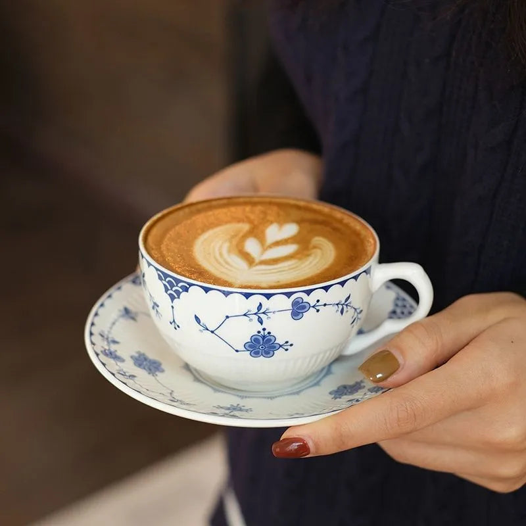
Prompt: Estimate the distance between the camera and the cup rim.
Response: 38.3 centimetres

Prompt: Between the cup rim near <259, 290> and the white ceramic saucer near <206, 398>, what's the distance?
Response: 5.2 centimetres

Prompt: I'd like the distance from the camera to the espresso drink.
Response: 43.3 centimetres

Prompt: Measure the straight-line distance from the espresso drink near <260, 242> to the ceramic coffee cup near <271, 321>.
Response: 5.6 centimetres

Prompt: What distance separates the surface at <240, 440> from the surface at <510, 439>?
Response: 20.7 centimetres

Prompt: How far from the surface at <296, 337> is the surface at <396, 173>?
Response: 11.8 centimetres

